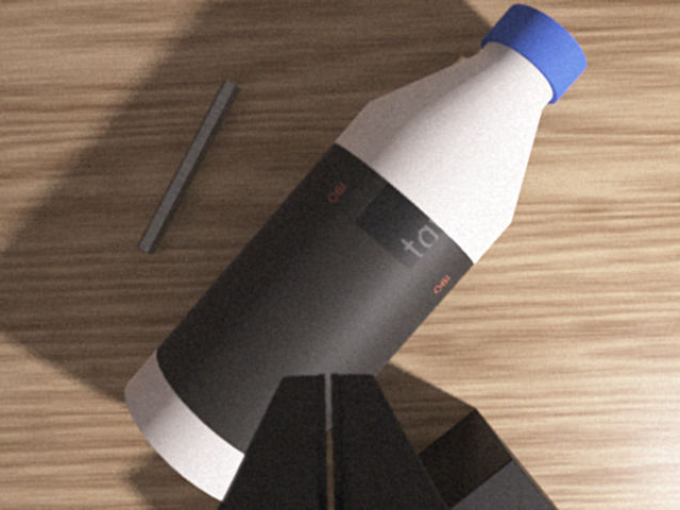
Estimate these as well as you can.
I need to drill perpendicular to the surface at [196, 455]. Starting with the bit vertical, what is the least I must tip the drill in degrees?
Around 0 deg.
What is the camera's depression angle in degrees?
Around 87 deg.
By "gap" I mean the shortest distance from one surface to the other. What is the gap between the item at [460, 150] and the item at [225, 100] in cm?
Around 3 cm.
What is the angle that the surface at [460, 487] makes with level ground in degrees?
Around 90 deg.
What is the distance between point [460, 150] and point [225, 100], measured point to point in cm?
Around 9 cm.
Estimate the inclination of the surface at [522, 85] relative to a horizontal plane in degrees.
Around 27 deg.
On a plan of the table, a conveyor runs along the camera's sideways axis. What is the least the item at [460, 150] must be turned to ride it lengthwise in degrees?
Around 49 deg.
